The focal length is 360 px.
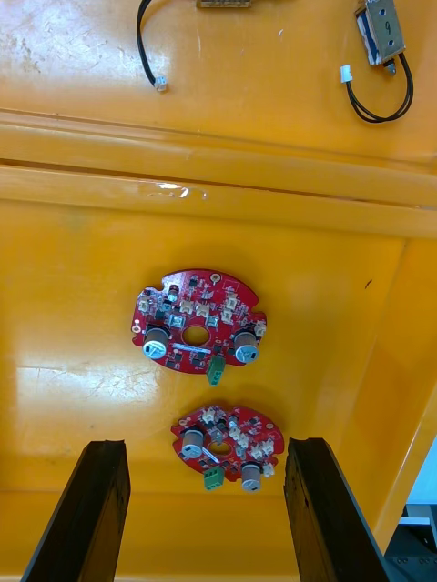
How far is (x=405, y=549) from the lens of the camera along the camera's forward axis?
57.0 centimetres

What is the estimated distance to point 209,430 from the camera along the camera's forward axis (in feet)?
0.941

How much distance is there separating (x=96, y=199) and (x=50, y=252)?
0.301 ft

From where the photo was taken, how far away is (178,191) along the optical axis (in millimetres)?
163

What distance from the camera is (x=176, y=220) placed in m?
0.231

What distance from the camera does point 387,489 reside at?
9.86 inches

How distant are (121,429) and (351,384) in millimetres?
193

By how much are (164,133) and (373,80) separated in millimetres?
127

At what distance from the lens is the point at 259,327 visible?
25.0cm

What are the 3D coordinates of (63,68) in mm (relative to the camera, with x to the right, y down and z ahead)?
(-82, -119, 197)

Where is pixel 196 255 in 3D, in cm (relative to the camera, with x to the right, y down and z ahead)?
(-0.9, -1.8, 24.1)

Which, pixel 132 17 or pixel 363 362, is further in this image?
pixel 363 362

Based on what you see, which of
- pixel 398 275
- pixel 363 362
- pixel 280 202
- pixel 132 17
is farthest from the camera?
pixel 363 362

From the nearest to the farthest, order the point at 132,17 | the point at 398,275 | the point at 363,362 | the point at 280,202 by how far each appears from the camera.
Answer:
the point at 280,202 < the point at 132,17 < the point at 398,275 < the point at 363,362

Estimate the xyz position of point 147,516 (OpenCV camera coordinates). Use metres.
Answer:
(-0.055, 0.205, 0.308)

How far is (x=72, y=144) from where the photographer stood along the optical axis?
154 mm

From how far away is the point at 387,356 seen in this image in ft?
0.856

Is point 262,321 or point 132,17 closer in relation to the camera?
point 132,17

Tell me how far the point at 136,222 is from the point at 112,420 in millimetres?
167

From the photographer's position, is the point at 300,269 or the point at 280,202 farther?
the point at 300,269

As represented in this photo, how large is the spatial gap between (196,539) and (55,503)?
0.423 feet

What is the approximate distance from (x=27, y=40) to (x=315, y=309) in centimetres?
24.3

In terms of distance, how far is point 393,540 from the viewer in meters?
0.587
